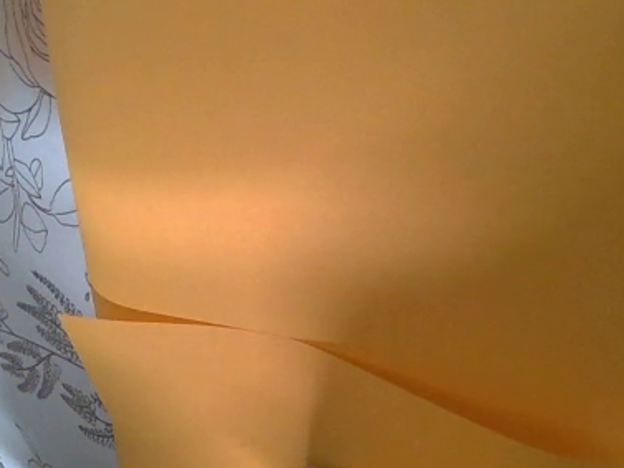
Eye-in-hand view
Could you estimate how far the spot at [159, 17] is from the camera?
around 8.4 cm
What is the distance between the camera and the spot at [260, 103]?
around 7.8 cm
Which lies at the greater depth: the spot at [141, 369] or the spot at [285, 267]?
the spot at [141, 369]
What's the distance to the spot at [217, 323] from the camera position?
around 9.5 cm
How much is the distance from the spot at [141, 369] to the spot at [355, 414]?
around 4.3 cm
